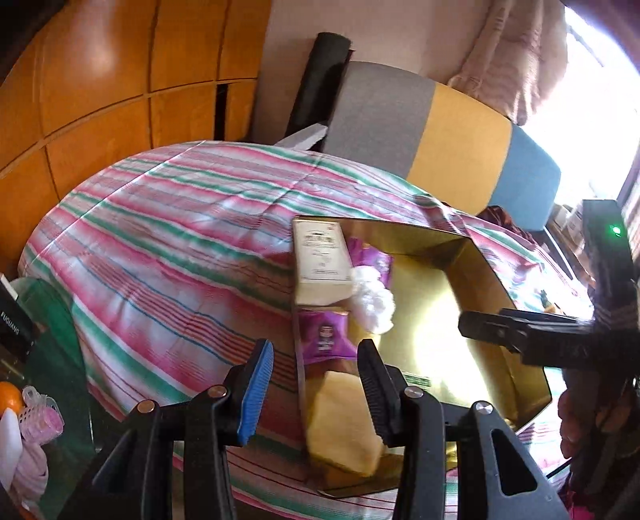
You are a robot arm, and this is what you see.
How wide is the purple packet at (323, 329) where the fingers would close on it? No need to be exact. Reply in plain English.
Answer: Around 4 cm across.
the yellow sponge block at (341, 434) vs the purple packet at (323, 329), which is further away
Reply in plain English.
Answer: The more distant is the purple packet.
